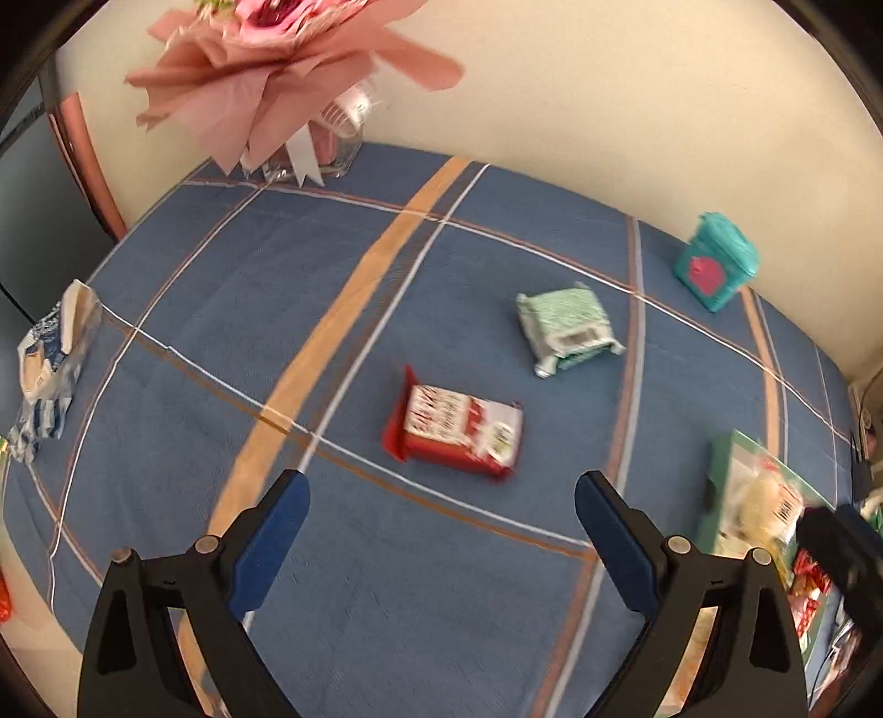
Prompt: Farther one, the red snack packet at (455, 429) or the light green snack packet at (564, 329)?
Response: light green snack packet

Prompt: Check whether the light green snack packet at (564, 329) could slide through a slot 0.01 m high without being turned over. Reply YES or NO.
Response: NO

